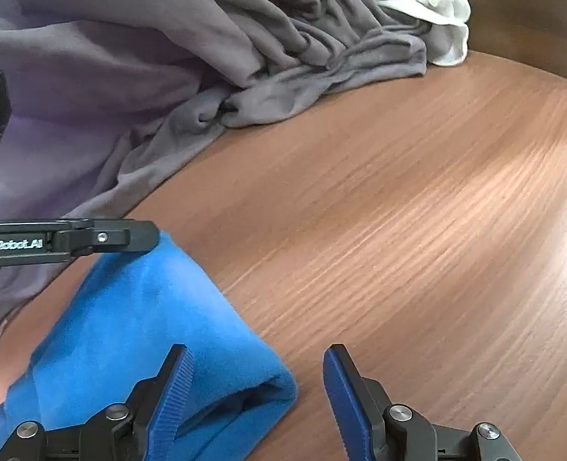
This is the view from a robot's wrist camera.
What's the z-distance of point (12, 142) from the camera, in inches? About 9.0 in
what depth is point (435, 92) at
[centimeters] About 23.6 cm
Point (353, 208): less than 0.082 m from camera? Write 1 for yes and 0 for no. 0
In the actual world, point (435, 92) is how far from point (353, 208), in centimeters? About 15.2 cm
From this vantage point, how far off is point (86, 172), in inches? About 11.8 in
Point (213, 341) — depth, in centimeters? About 13.1 cm
